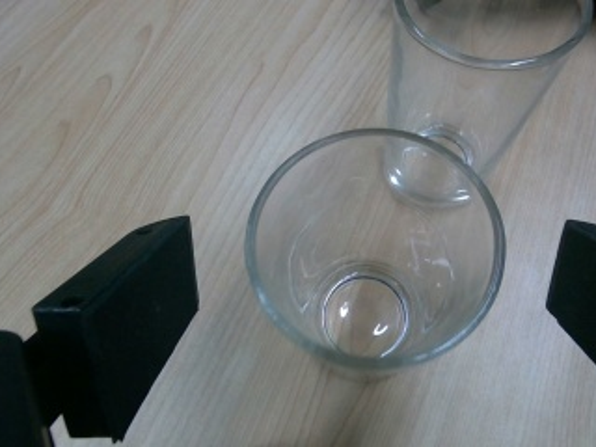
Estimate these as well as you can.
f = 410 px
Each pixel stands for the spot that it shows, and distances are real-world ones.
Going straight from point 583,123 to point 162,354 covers 10.0 inches.
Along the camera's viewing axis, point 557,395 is 6.7 inches out.
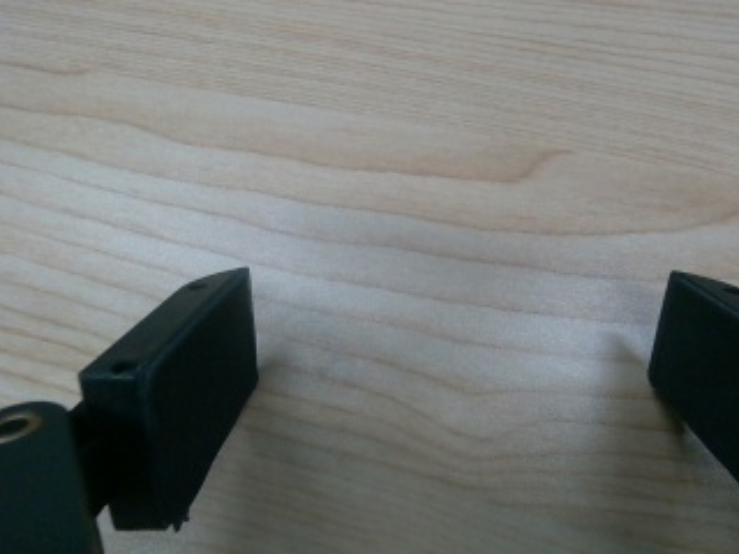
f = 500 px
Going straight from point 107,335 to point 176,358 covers 2.1 inches.
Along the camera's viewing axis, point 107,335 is 4.3 inches out.
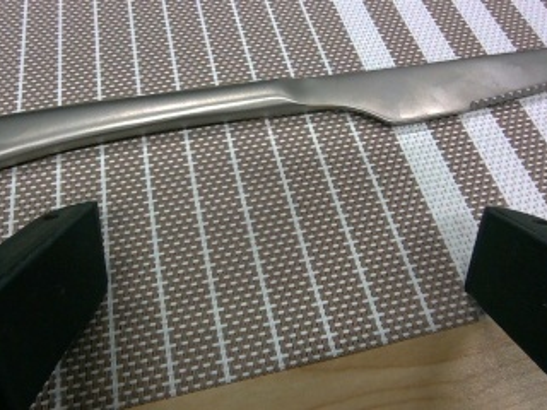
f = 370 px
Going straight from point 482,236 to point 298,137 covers 2.2 inches.
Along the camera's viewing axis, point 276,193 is 4.2 inches out.
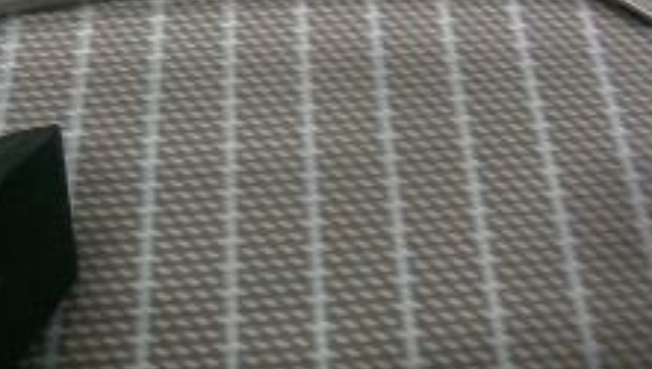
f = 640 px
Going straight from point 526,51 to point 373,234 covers 1.7 inches.
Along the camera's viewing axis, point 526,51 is 4.4 inches out.
